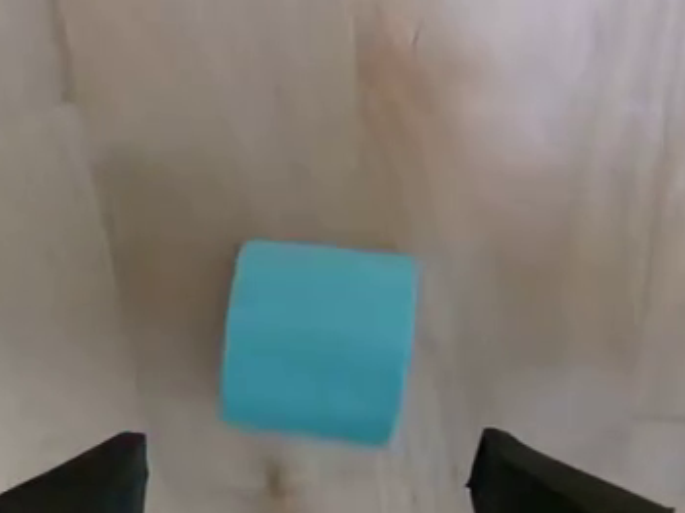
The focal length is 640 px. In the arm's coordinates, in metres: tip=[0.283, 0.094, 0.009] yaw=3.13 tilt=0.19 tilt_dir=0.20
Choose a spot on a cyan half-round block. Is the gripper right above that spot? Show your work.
Cyan half-round block: at (321, 302)
Where the gripper would land: (320, 455)
Offset right in the picture ≈ -0.001 m
Offset up in the picture ≈ 0.027 m
Picture right, in the arm's axes = (cos(yaw), sin(yaw)) = (cos(3.13), sin(3.13)) = (-1.000, 0.012)
Picture up, in the arm's axes = (-sin(yaw), cos(yaw)) = (-0.012, -1.000)
Move = offset right × picture right + offset up × picture up = -0.001 × (-1.000, 0.012) + 0.027 × (-0.012, -1.000) = (0.001, -0.027) m
Target = tip + move = (0.283, 0.094) + (0.001, -0.027) = (0.284, 0.067) m
Length of the move = √(0.001² + (-0.027)²) = 0.027 m
Lined up (within 0.02 m)? 0.027 ≥ 0.02, so no
